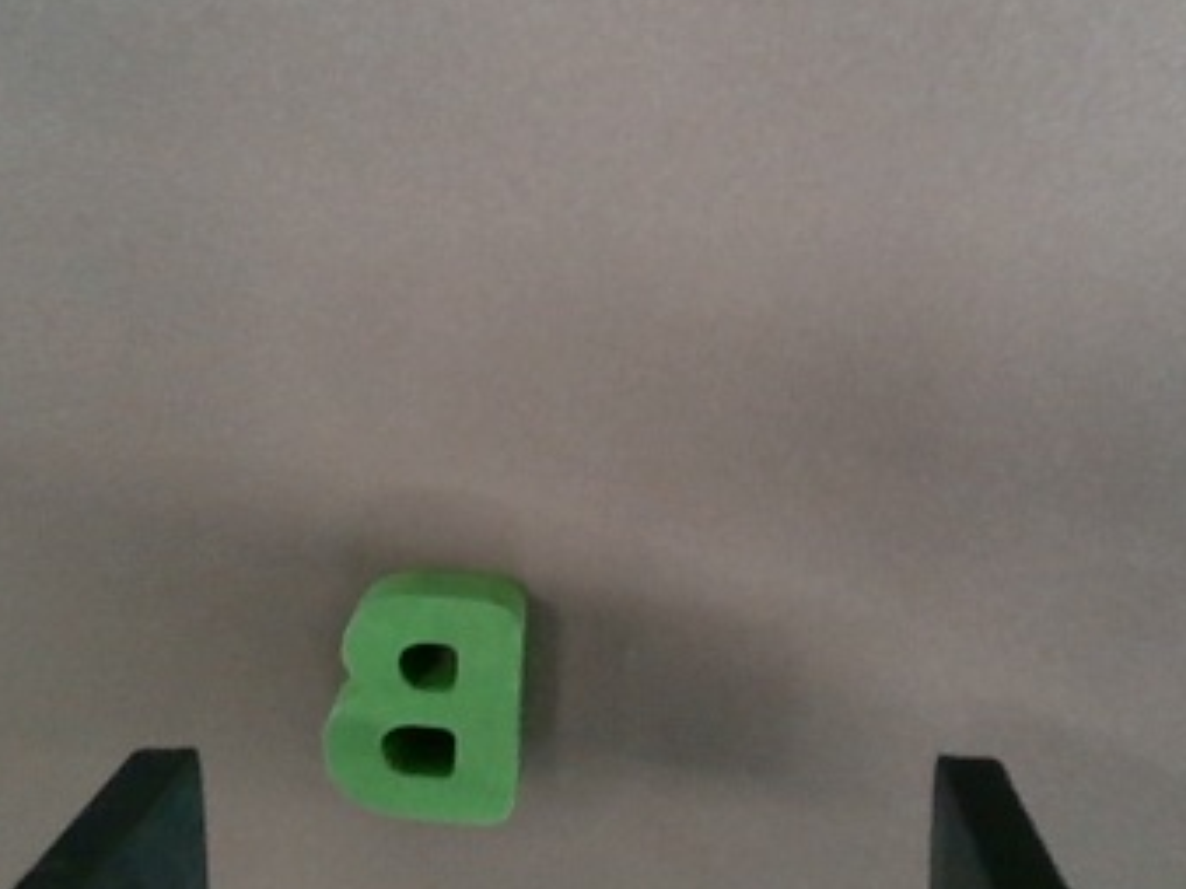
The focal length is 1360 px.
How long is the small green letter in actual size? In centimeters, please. 3.2 cm.
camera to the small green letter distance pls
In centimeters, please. 17.0 cm.
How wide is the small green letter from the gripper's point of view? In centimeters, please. 2.2 cm.
